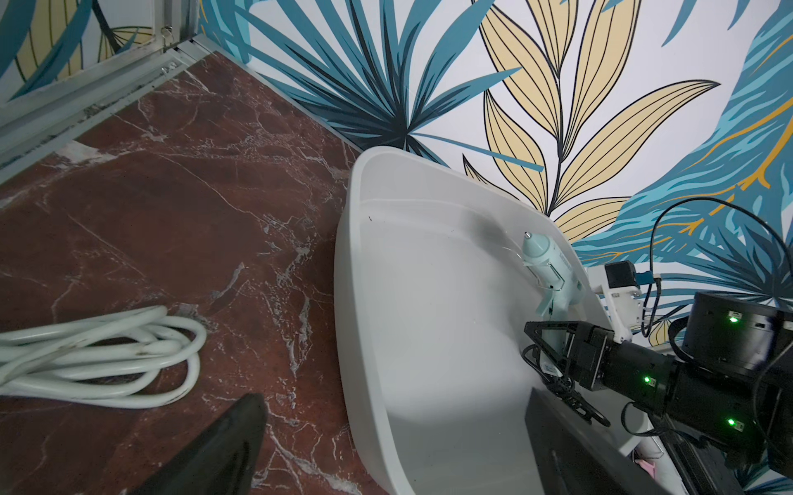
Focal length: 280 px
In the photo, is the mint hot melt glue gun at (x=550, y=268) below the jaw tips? no
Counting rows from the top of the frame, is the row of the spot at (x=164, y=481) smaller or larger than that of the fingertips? larger
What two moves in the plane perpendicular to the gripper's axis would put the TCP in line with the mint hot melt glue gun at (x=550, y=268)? right by 22.1 centimeters / down by 11.7 centimeters
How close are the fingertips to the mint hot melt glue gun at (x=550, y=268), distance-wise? 37.3 centimeters
